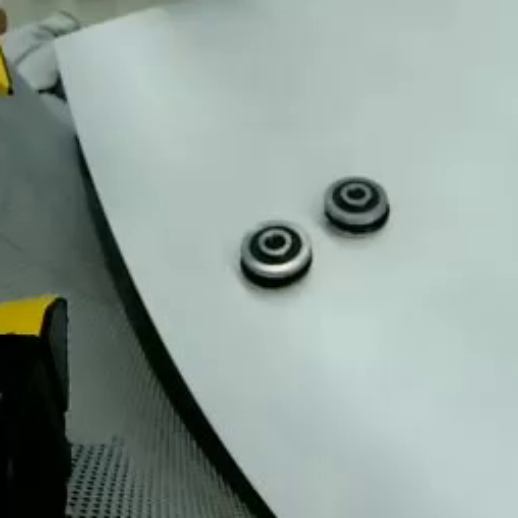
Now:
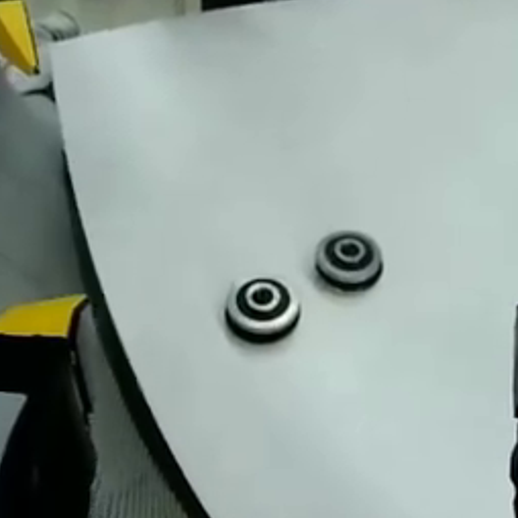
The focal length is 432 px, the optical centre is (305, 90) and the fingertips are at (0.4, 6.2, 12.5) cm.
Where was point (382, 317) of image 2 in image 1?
[392, 258]
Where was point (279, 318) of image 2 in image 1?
[292, 262]
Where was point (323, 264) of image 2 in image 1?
[331, 208]
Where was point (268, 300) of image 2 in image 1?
[280, 245]
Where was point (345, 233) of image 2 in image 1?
[351, 179]
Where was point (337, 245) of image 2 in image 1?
[344, 190]
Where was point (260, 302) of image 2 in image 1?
[272, 248]
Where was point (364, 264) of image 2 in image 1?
[370, 206]
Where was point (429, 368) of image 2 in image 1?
[442, 307]
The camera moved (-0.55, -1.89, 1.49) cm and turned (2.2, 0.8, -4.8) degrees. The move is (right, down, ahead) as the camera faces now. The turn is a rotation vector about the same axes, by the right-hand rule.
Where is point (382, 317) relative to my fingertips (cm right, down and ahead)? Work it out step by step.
Same point in image 1: (392, 258)
Lens distortion: too large to triangulate
Depth by eye ≈ 23.2 cm
Right of the camera ≈ 4.6 cm
Down from the camera ≈ 13.6 cm
From the fingertips = (right, down, depth) − fingertips = (4.6, 13.6, 23.2) − (0.4, 6.2, 12.5) = (4.2, 7.4, 10.7) cm
Would closing now pinch that exact spot? no
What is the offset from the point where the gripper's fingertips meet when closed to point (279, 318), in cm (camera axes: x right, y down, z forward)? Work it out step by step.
Same point in image 1: (292, 262)
Lens distortion: too large to triangulate
Depth by eye ≈ 21.4 cm
Right of the camera ≈ -1.4 cm
Down from the camera ≈ 12.5 cm
From the fingertips = (right, down, depth) − fingertips = (-1.4, 12.5, 21.4) − (0.4, 6.2, 12.5) = (-1.8, 6.3, 8.9) cm
Would closing now pinch that exact spot? no
